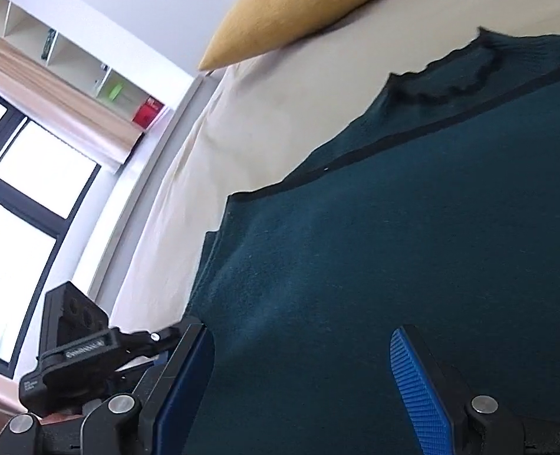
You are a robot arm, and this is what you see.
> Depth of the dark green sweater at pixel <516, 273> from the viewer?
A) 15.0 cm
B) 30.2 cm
A) 15.0 cm
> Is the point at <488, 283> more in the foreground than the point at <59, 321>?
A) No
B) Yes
B) Yes
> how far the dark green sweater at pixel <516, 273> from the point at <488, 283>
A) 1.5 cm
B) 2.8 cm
A) 1.5 cm
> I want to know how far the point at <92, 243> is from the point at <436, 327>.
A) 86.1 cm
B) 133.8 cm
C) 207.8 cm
C) 207.8 cm
